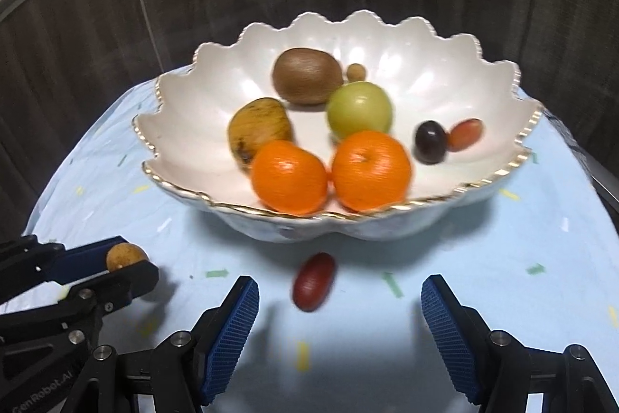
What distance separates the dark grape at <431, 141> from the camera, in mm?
186 mm.
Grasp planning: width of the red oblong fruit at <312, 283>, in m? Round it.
0.02 m.
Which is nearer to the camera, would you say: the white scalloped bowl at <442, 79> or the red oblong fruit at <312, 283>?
The red oblong fruit.
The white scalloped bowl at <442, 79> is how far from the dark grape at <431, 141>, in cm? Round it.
10 cm.
